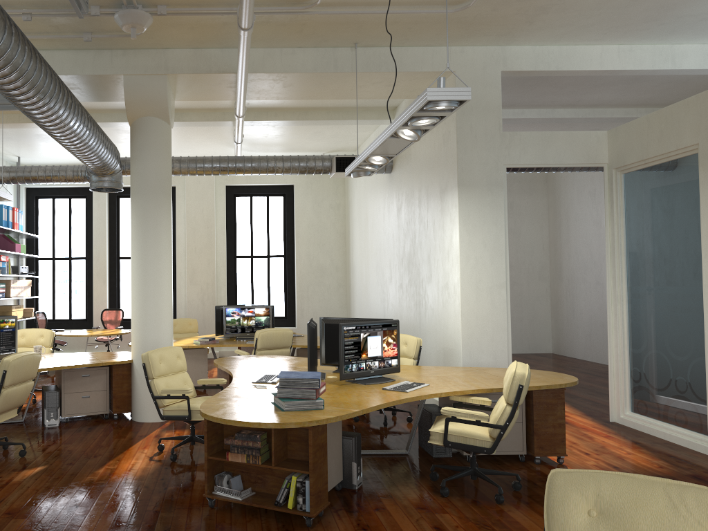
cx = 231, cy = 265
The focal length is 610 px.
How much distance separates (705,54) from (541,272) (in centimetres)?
749

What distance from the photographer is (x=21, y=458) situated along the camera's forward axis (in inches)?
231

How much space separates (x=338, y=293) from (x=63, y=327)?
21.0 feet

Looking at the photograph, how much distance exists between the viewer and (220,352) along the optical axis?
45.8 ft

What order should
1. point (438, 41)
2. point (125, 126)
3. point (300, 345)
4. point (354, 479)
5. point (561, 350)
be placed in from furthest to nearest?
point (561, 350) → point (125, 126) → point (300, 345) → point (438, 41) → point (354, 479)

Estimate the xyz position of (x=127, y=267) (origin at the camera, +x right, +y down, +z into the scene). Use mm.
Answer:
(-3484, 58, 20551)

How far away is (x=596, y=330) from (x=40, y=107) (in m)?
11.6

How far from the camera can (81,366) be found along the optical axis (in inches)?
280

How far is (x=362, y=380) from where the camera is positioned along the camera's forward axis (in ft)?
18.3

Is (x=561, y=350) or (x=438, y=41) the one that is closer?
(x=438, y=41)

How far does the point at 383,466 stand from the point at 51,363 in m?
3.96

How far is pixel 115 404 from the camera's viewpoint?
7515mm

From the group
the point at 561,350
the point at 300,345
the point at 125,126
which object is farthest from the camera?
the point at 561,350

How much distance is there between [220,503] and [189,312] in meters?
9.26

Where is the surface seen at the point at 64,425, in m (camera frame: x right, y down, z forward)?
(-1.98, 1.90, 7.27)

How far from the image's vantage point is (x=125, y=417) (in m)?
7.69

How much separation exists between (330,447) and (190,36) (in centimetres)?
469

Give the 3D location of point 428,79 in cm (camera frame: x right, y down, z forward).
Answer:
(241, -228, 751)

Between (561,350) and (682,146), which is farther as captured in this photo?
(561,350)

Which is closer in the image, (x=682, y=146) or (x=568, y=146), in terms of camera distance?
(x=682, y=146)

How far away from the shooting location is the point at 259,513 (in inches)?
174

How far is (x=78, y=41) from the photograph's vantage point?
7002 mm

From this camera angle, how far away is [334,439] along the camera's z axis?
15.7ft
